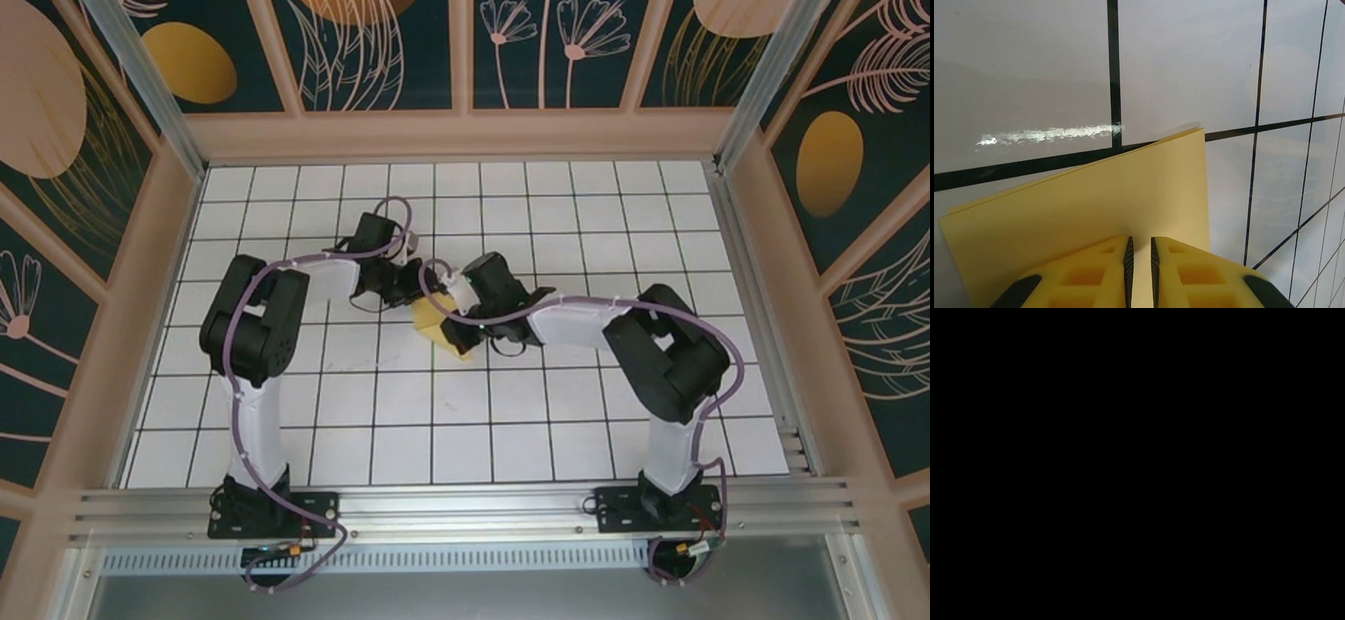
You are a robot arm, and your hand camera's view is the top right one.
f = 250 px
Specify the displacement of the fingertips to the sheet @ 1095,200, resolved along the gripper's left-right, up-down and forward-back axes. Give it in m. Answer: 0.015m left, 0.023m up and 0.002m back.
